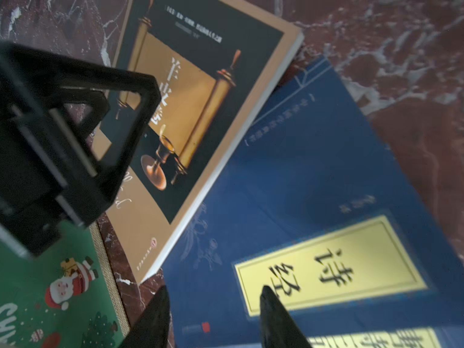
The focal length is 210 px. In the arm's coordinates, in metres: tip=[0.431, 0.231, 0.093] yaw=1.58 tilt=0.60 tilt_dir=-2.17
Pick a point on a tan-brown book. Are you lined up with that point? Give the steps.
Tan-brown book: at (216, 49)
Going straight down, the gripper lands at: (253, 246)
Gap right in the picture: about -0.027 m
Gap up in the picture: about 0.123 m
Picture right, in the arm's axes = (cos(yaw), sin(yaw)) = (cos(1.58), sin(1.58)) = (-0.009, 1.000)
Picture up, in the arm's axes = (-sin(yaw), cos(yaw)) = (-1.000, -0.009)
Move = gap right * picture right + gap up * picture up = -0.027 * (-0.009, 1.000) + 0.123 * (-1.000, -0.009) = (-0.123, -0.028) m
New position = tip + move = (0.431, 0.231) + (-0.123, -0.028) = (0.308, 0.203) m
Distance to move = sqrt((-0.123)^2 + (-0.028)^2) = 0.126 m
Lined up (within 0.02 m)? 0.126 >= 0.02, so no
